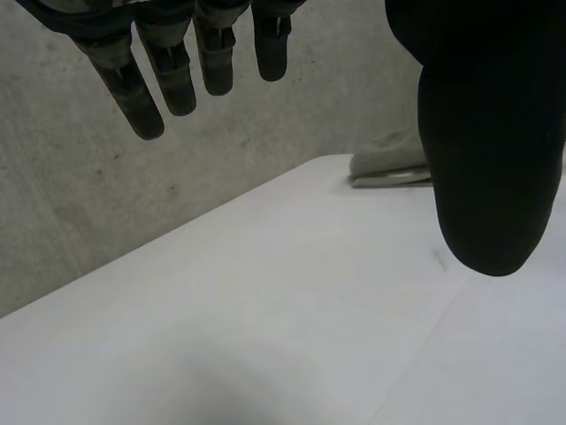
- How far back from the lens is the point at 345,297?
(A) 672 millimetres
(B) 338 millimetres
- B
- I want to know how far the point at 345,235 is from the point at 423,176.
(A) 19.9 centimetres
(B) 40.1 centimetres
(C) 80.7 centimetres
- A
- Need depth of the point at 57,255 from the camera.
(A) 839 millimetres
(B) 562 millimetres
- B
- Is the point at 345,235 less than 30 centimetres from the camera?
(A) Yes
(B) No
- B
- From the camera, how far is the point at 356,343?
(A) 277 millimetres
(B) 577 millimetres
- A
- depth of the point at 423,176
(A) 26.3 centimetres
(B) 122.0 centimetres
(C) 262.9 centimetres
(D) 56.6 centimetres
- D
